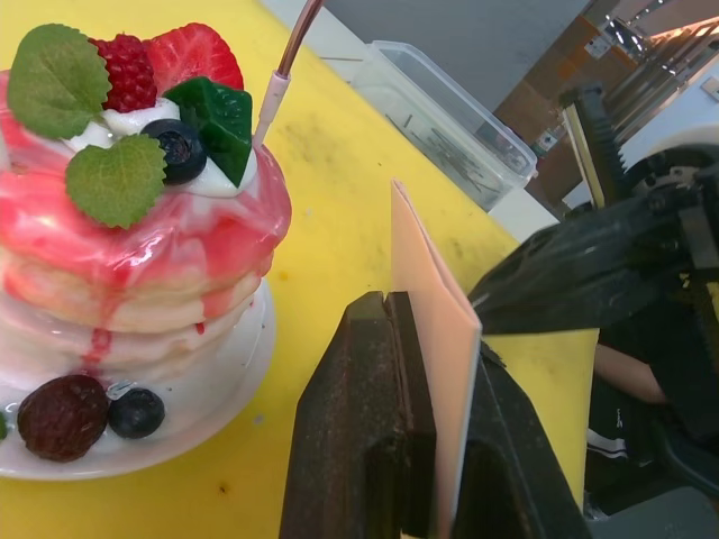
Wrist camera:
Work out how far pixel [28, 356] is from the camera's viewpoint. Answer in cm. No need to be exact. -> It's 10 cm away.
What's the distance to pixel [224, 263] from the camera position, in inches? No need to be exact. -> Close to 4 in.
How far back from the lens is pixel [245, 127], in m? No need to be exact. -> 0.11 m.
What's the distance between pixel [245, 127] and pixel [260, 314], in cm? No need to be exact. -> Roughly 8 cm.
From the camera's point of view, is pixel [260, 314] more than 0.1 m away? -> yes
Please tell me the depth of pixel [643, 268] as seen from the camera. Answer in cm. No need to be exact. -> I'd say 13 cm.
